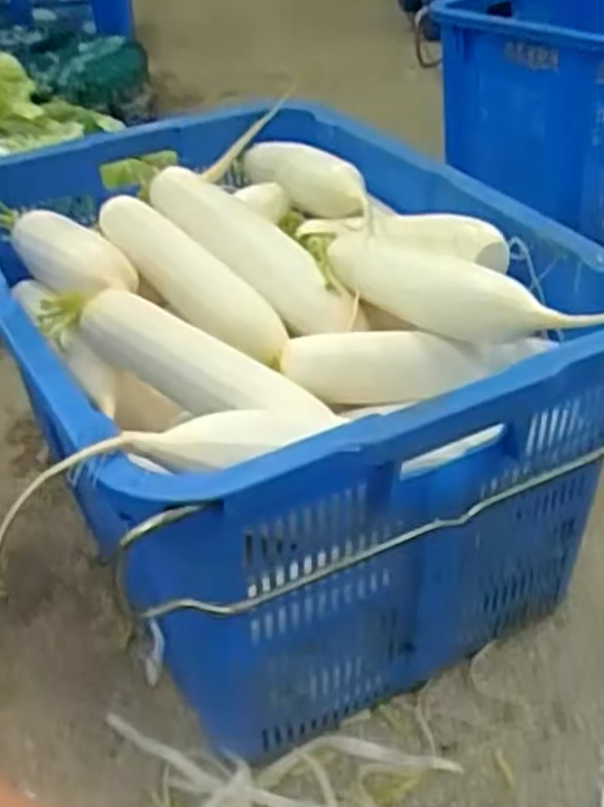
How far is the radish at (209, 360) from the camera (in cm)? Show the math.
Edges: (95, 295), (329, 425)
True size ≈ 22.8 cm
Size in the image = sqrt((329 - 95)^2 + (425 - 295)^2) = 268 px
Focal length ≈ 890 px
Distance from the camera = focal length * true size / size in the image = 890 * 22.8 / 268 = 75.7 cm
